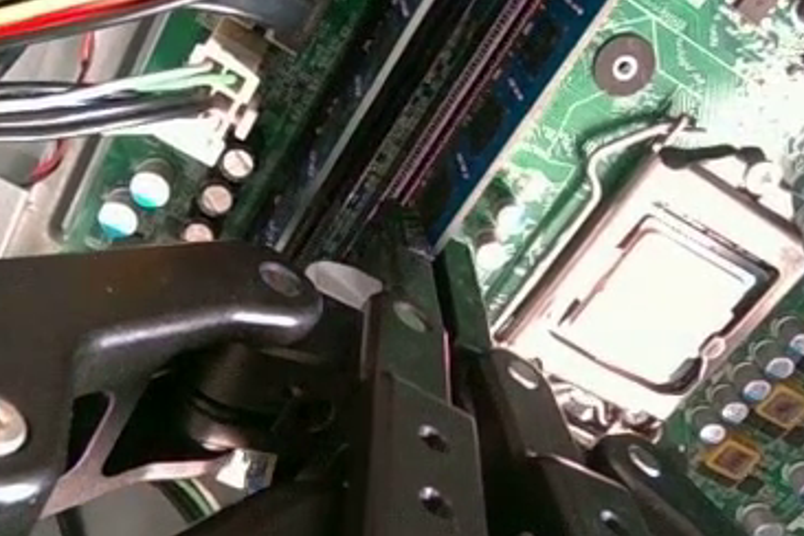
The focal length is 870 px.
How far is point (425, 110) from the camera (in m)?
0.166
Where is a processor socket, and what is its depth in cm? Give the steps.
Location: (664, 284)
Edge pixels: (573, 383), (743, 194)
Size in pixels = √((743 - 573)² + (383 - 194)²) = 254 px
Real size ≈ 5.5 cm
Depth = focal length × real size / size in pixels = 870 × 5.5 / 254 = 18.8 cm
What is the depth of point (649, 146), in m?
0.175
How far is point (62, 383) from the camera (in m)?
0.082
